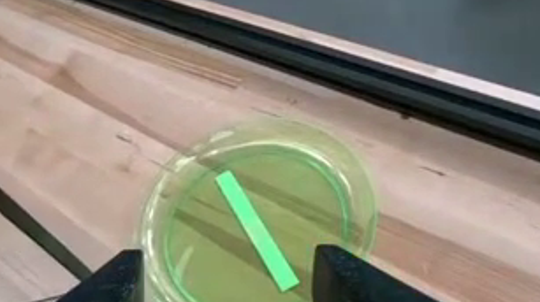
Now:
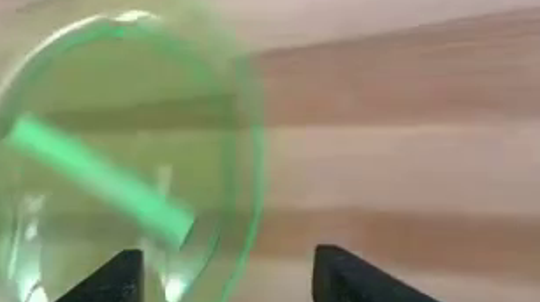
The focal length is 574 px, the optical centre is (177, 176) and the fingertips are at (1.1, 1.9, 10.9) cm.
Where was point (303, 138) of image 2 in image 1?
[387, 271]
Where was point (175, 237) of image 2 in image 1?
[281, 283]
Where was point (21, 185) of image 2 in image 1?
[205, 202]
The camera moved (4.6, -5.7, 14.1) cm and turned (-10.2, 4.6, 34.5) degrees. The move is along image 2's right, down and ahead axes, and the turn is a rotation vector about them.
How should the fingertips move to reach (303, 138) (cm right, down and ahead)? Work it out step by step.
In image 1: (387, 271)
Lens distortion: small
With the camera's turn undone = (387, 271) rotated by (10.2, -4.6, -34.5) degrees = (326, 54)
Parallax in y = 54 - 138 = -84 px
Pixels from centre = 54 - 176 = -122 px
Depth = (focal length * move down - pixels from centre * move ahead) / parallax = (574 * (-5.7) - (-122) * 14.1) / (-84) = (-3271.8 - (-1720.2)) / (-84) = -1551.6 / (-84) = 18.5 cm
Right of the camera = (x - centre x) * depth / focal length = (303 - 177) * 18.5 / 574 = 4.1 cm
Down from the camera = (y - centre y) * depth / focal length = (138 - 176) * 18.5 / 574 = -1.2 cm
Offset = (right, down, depth) - fingertips = (4.1, -1.2, 18.5) - (1.1, 1.9, 10.9) = (3.0, -3.1, 7.6) cm
Between the fingers? no
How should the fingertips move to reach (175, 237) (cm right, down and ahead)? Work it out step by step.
In image 1: (281, 283)
Lens distortion: small
With the camera's turn undone = (281, 283) rotated by (10.2, -4.6, -34.5) degrees = (248, 122)
Parallax in y = 122 - 237 = -115 px
Pixels from centre = 122 - 176 = -54 px
Depth = (focal length * move down - pixels from centre * move ahead) / parallax = (574 * (-5.7) - (-54) * 14.1) / (-115) = (-3271.8 - (-761.4)) / (-115) = -2510.4 / (-115) = 21.8 cm
Right of the camera = (x - centre x) * depth / focal length = (175 - 177) * 21.8 / 574 = -0.1 cm
Down from the camera = (y - centre y) * depth / focal length = (237 - 176) * 21.8 / 574 = 2.3 cm
Offset = (right, down, depth) - fingertips = (-0.1, 2.3, 21.8) - (1.1, 1.9, 10.9) = (-1.2, 0.4, 10.9) cm
Between the fingers? no
